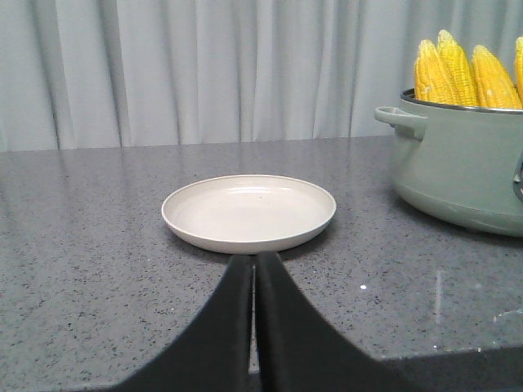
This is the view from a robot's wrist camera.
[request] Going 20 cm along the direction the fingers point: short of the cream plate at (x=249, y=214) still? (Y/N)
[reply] Y
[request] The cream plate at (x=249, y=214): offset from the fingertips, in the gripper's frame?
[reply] right 0.2 cm, then down 14.6 cm, then forward 33.5 cm
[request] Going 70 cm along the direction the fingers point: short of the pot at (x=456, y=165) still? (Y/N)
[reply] N
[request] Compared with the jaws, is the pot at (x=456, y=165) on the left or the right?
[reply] right
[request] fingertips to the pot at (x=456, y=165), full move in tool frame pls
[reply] right 20.9 cm, then down 6.6 cm, then forward 28.2 cm
